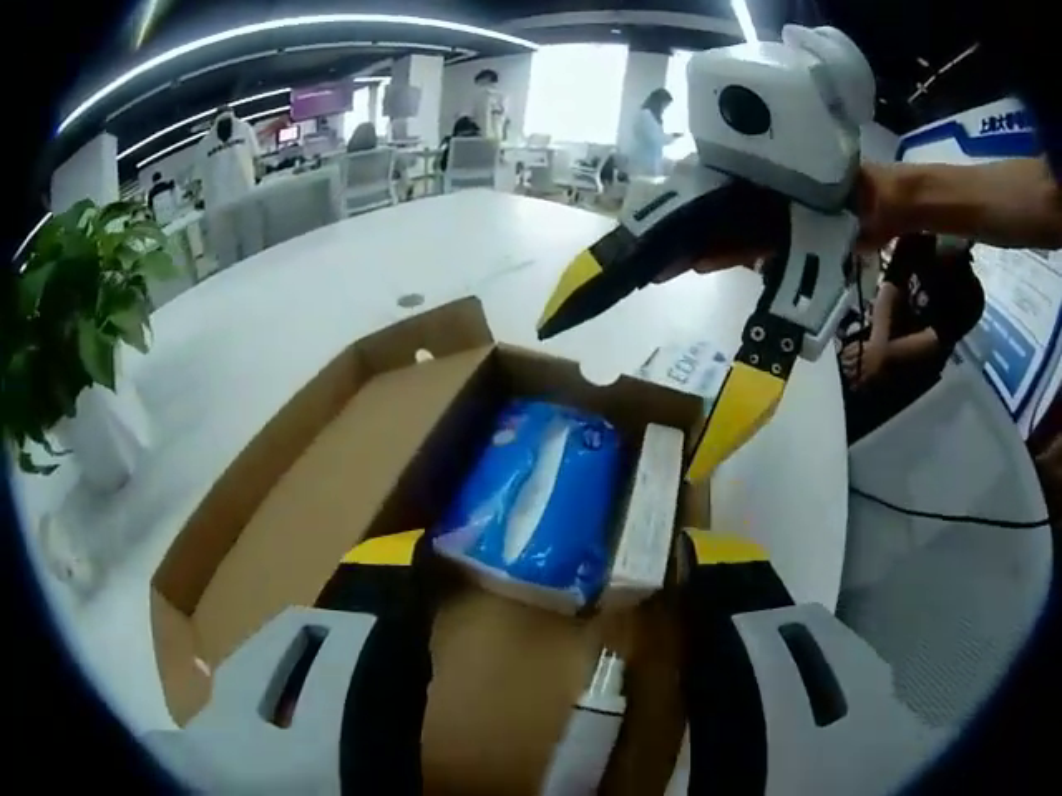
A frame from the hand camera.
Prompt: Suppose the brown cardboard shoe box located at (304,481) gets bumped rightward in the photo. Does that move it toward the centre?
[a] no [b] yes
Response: [b]

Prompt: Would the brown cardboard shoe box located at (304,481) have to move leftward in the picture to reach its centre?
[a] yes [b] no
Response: [b]

